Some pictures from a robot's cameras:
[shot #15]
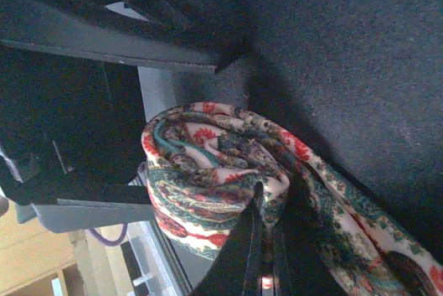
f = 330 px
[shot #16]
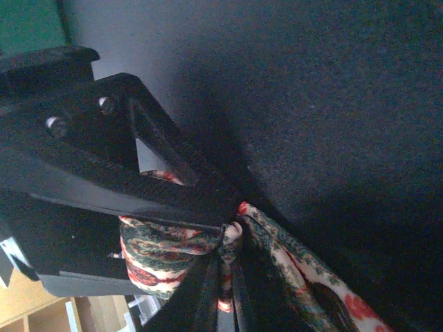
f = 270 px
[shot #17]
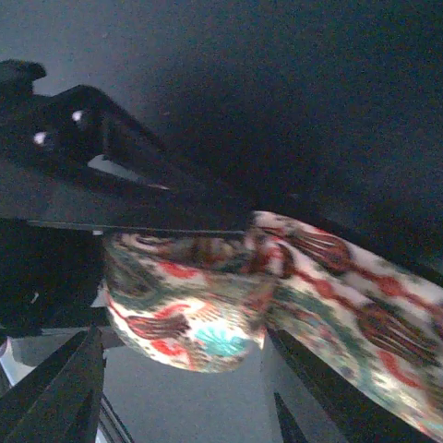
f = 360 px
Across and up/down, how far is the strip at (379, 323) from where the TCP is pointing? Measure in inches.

1.9 to the right, 0.5 up

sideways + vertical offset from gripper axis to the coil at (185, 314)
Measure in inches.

0.0 to the right, 0.2 up

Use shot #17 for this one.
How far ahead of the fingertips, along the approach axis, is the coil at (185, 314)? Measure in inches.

0.3

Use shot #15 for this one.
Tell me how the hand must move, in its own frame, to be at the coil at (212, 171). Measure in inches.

0.6 to the left, 0.8 up, 0.0 back

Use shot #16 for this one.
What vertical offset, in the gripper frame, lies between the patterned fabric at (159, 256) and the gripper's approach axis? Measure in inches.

0.3 up

